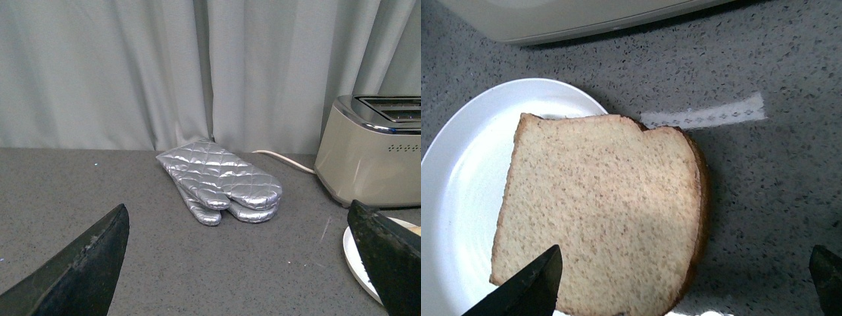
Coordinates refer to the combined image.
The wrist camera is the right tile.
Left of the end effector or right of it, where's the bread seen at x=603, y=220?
left
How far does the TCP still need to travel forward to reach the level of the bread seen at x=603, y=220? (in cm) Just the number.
4.6
